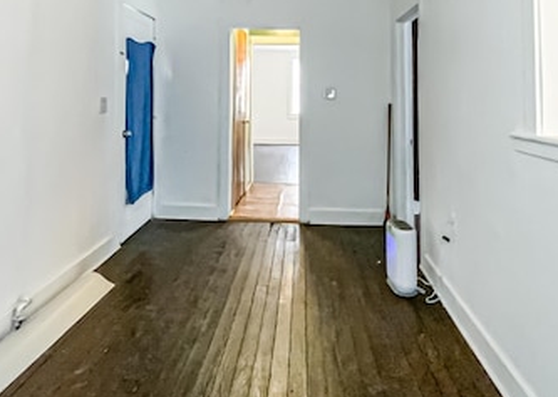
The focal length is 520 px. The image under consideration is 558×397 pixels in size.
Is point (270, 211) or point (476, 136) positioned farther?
point (270, 211)

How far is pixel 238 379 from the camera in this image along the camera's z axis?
239cm

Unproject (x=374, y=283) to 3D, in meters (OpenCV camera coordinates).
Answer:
(0.61, 0.55, 3.70)

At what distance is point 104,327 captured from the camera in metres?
2.77

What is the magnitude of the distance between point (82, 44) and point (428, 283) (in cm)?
277

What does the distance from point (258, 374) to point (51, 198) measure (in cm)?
152

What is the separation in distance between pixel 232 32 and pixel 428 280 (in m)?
2.88

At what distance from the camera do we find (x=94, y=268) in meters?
3.61

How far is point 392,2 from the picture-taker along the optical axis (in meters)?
4.87

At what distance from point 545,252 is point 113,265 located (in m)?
2.74

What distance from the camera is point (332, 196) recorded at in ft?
17.3

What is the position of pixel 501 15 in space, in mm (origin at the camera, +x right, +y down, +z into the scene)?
(940, -792, 2302)

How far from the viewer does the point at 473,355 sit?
276 centimetres

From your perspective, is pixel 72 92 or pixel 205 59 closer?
pixel 72 92

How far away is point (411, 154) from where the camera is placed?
4772mm

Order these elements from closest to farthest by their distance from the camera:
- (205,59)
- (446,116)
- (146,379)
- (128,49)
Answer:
(146,379)
(446,116)
(128,49)
(205,59)

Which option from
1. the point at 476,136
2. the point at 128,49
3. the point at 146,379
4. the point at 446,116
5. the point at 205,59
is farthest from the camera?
the point at 205,59

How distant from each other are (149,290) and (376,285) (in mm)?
1485

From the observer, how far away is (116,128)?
3.88 metres

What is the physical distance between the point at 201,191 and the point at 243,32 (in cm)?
202

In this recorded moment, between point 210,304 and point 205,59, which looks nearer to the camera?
point 210,304

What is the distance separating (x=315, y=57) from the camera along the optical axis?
5060 mm

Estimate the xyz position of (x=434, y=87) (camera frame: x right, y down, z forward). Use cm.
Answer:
(100, -74, 353)
